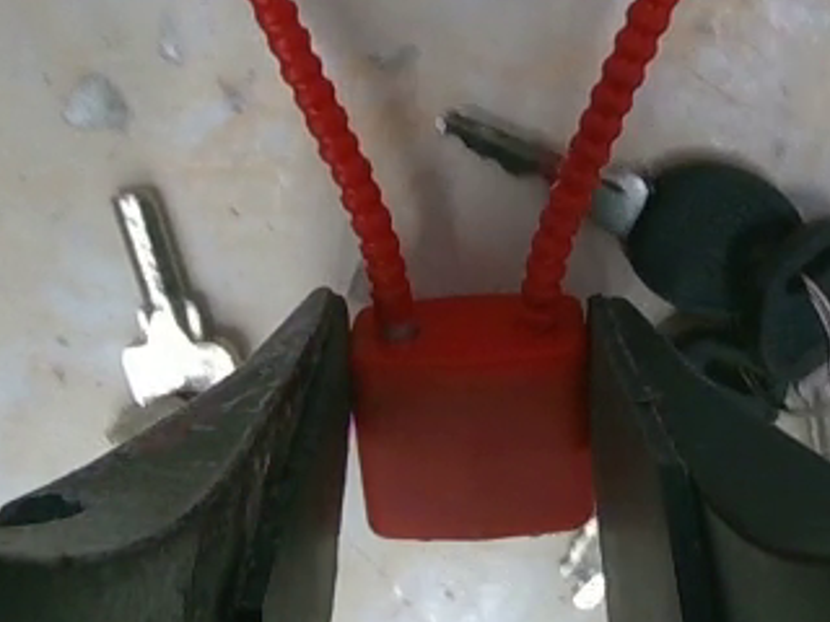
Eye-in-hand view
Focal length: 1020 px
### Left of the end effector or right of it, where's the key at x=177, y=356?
Left, I think.

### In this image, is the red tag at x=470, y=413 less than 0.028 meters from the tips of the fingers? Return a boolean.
True

